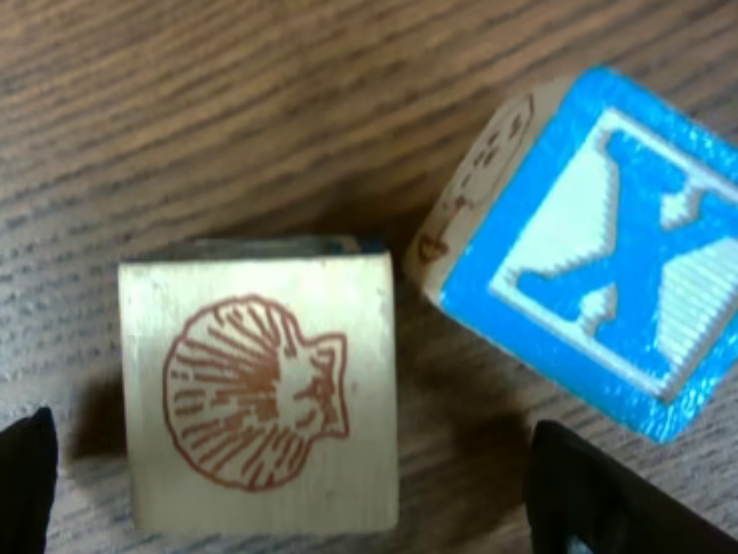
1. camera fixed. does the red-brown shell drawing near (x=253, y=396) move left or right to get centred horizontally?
right
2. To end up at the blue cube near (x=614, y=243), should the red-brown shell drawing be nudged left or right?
right
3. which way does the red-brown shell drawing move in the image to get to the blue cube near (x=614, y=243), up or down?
up
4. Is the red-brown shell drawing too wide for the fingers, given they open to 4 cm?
No
